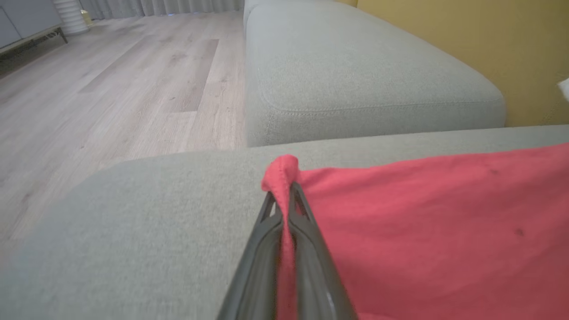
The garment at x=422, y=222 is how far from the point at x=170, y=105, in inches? about 46.3 in
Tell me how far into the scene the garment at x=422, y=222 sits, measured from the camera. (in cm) about 15.2 cm
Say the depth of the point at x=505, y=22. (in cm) about 46.1 cm
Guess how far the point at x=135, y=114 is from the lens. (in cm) about 100.7 cm
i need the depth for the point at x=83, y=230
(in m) about 0.185 m
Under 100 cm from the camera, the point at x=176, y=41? no
